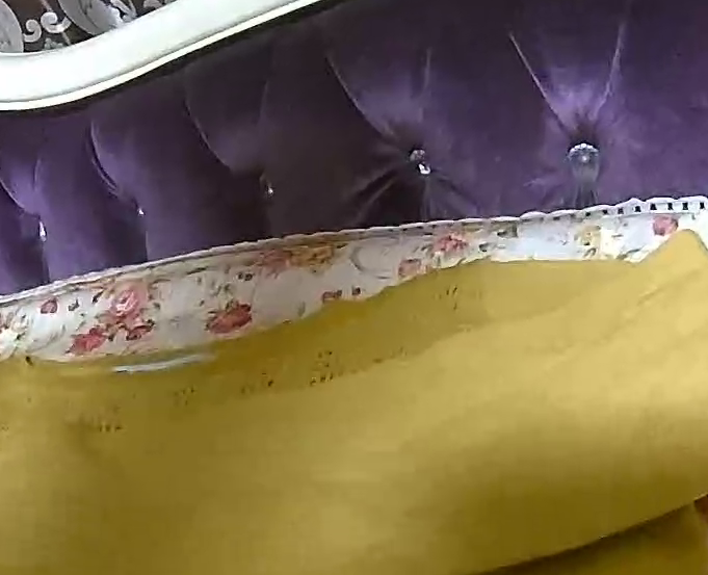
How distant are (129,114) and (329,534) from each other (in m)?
0.341

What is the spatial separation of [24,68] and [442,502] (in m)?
0.463

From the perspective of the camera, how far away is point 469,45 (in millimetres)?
370

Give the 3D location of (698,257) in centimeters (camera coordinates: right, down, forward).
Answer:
(13.0, -1.6, 27.7)

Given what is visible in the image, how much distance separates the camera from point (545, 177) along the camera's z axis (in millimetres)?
374

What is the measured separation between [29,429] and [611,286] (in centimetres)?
25.1

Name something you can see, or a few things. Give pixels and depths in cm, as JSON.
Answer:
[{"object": "purple tufted headboard", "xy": [437, 119], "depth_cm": 38.5}, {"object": "mustard-yellow garment", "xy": [290, 474], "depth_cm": 24.5}]

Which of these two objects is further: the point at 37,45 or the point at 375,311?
the point at 37,45

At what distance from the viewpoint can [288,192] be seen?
43.1 centimetres

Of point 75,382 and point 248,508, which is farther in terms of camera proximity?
point 75,382

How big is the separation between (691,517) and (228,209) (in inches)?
13.11

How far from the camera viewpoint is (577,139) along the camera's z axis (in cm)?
36.3

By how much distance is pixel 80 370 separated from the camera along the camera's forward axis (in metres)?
0.357

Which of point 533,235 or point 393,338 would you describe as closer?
point 393,338

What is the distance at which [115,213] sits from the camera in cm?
49.4

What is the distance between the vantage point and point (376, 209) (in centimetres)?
41.4

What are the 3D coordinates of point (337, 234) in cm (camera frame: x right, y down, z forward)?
(-0.9, -2.8, 40.8)

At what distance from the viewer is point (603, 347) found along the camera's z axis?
0.252 m
